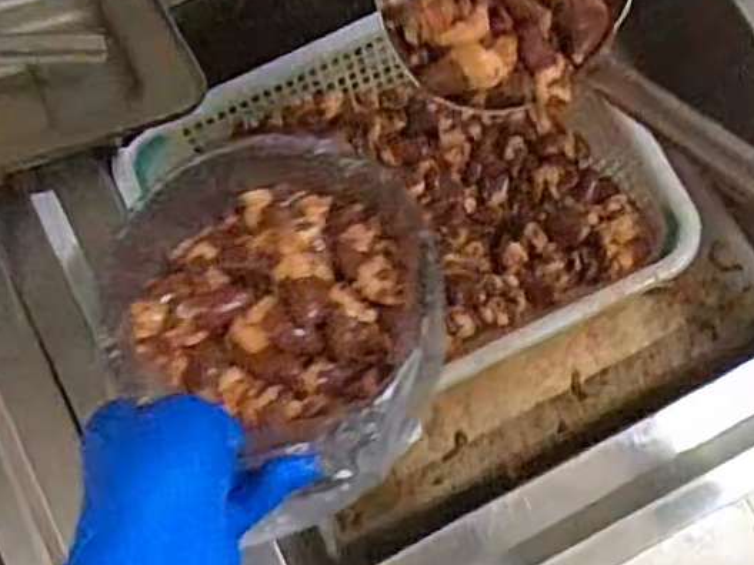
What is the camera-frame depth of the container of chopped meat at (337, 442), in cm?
45.4
